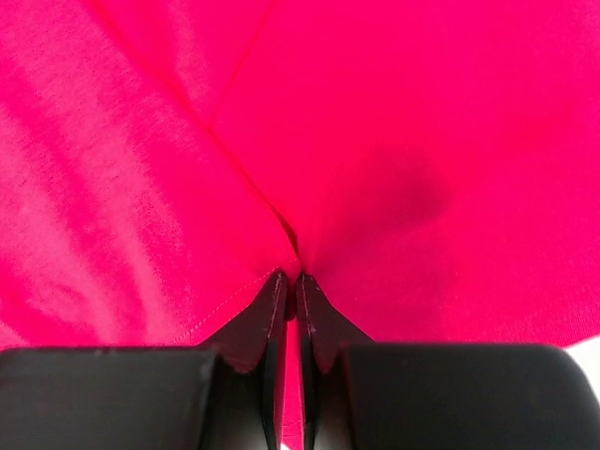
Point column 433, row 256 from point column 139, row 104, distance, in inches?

I get 4 in.

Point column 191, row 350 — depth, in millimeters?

33 mm or so.

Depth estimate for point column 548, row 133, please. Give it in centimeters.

Point column 548, row 133 sits about 12 cm away.

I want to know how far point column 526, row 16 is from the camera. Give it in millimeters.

I'd estimate 109 mm.

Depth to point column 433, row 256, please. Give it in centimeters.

Estimated at 14 cm.

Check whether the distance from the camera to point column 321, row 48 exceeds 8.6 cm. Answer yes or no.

Yes

